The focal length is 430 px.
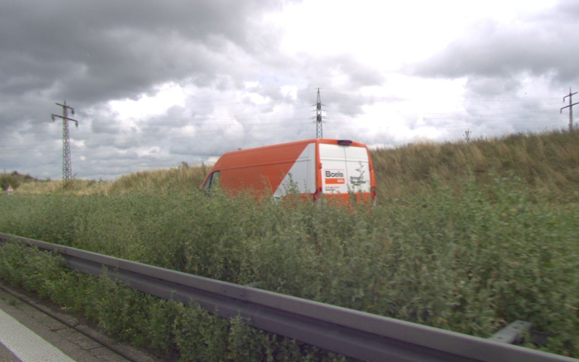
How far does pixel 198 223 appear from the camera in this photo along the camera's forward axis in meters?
5.86

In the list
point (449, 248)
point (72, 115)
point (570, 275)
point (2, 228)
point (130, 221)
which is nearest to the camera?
point (570, 275)

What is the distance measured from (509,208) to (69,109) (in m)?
84.5

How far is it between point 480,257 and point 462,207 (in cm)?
150

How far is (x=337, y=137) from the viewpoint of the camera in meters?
8.20

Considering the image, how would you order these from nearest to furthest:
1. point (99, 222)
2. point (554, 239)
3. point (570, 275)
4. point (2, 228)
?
point (570, 275) < point (554, 239) < point (99, 222) < point (2, 228)

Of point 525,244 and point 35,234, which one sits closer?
point 525,244

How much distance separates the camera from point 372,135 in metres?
7.53

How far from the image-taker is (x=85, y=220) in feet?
20.5

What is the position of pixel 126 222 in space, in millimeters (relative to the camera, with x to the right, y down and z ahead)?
(-2228, 564, 6113)

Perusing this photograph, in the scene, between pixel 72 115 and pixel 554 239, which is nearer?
pixel 554 239

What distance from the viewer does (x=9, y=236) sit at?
25.2 ft

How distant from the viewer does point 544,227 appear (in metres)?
2.68

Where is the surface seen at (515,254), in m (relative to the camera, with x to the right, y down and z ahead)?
(1.33, 0.42, 2.39)

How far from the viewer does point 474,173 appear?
3.75 m

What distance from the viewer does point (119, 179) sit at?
65270 millimetres

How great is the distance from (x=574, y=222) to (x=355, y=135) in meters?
5.33

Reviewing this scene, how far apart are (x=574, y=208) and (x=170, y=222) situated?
212 inches

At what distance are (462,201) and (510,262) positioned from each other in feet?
4.26

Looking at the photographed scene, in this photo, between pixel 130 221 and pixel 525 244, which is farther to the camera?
pixel 130 221

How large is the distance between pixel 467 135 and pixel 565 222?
27.4 meters

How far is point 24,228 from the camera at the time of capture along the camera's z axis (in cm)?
833

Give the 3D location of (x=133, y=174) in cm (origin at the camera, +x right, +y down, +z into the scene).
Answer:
(-2231, -92, 6383)
